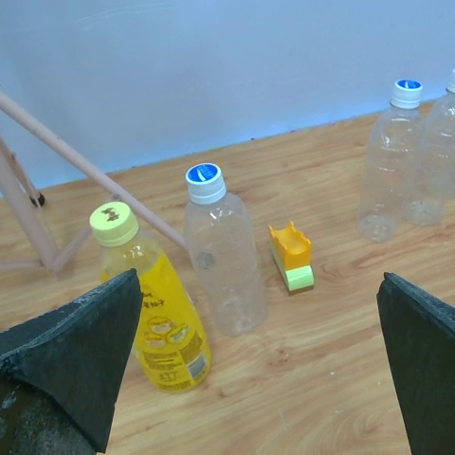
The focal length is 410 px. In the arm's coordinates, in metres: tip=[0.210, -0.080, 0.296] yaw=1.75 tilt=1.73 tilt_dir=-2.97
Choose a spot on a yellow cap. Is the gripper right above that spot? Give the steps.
Yellow cap: at (115, 223)
Spot straight below the gripper: below the picture
Gap right in the picture ≈ -0.102 m
Gap up in the picture ≈ 0.111 m
Picture right, in the arm's axes = (cos(yaw), sin(yaw)) = (cos(1.75), sin(1.75)) = (-0.178, 0.984)
Picture up, in the arm's axes = (-sin(yaw), cos(yaw)) = (-0.984, -0.178)
Move = gap right × picture right + gap up × picture up = -0.102 × (-0.178, 0.984) + 0.111 × (-0.984, -0.178) = (-0.091, -0.120) m
Target = tip + move = (0.210, -0.080) + (-0.091, -0.120) = (0.119, -0.200) m
Length of the move = √((-0.091)² + (-0.120)²) = 0.151 m
Lined up (within 0.02 m)? 0.151 ≥ 0.02, so no
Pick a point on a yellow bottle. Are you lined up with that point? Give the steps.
Yellow bottle: at (171, 341)
Spot straight below the gripper: below the picture
Gap right in the picture ≈ -0.087 m
Gap up in the picture ≈ 0.099 m
Picture right, in the arm's axes = (cos(yaw), sin(yaw)) = (cos(1.75), sin(1.75)) = (-0.178, 0.984)
Picture up, in the arm's axes = (-sin(yaw), cos(yaw)) = (-0.984, -0.178)
Move = gap right × picture right + gap up × picture up = -0.087 × (-0.178, 0.984) + 0.099 × (-0.984, -0.178) = (-0.082, -0.103) m
Target = tip + move = (0.210, -0.080) + (-0.082, -0.103) = (0.128, -0.183) m
Length of the move = √((-0.082)² + (-0.103)²) = 0.132 m
Lined up (within 0.02 m)? 0.132 ≥ 0.02, so no
